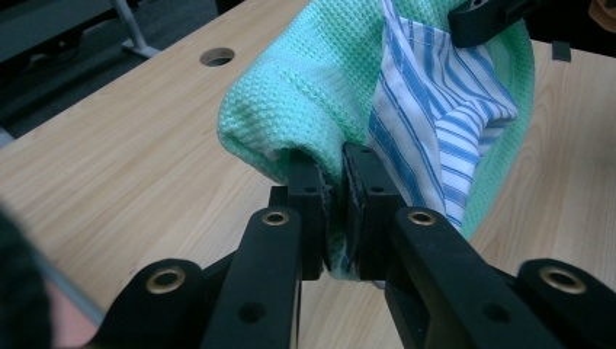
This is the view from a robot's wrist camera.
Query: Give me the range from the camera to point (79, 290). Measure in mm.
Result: I'd say 243 millimeters.
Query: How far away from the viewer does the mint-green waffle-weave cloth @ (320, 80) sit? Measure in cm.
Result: About 10.8 centimeters.
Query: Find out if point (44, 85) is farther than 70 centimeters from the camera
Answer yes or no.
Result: yes
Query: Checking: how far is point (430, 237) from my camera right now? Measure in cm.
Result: Looks like 6.7 centimeters.
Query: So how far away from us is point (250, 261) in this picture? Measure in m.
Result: Somewhere near 0.061 meters.
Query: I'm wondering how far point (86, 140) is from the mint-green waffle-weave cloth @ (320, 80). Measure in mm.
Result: About 352 millimeters, straight-line.
